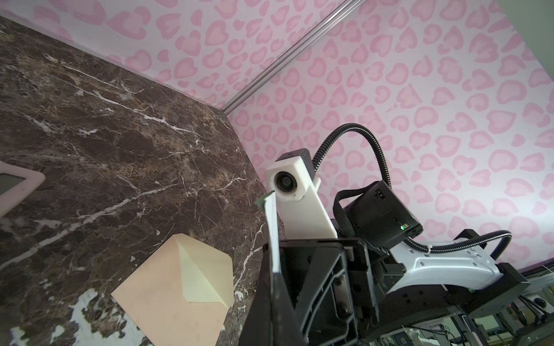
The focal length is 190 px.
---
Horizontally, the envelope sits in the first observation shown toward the left.
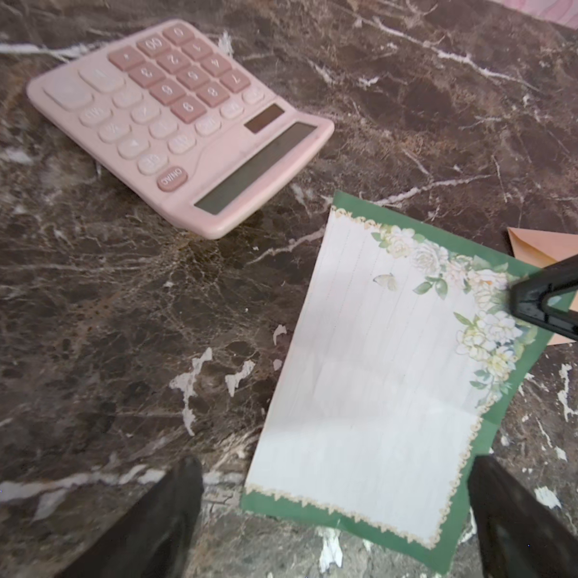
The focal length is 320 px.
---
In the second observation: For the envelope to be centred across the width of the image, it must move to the left.
